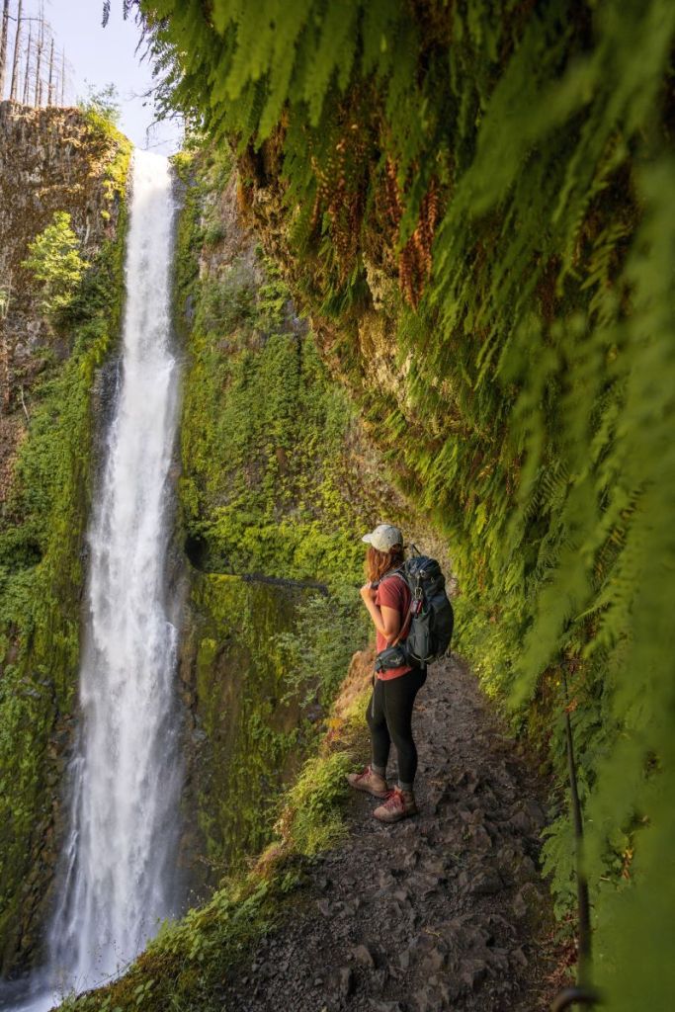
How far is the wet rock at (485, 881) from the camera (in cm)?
326.6
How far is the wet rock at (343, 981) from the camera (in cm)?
288.5
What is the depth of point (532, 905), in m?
3.10
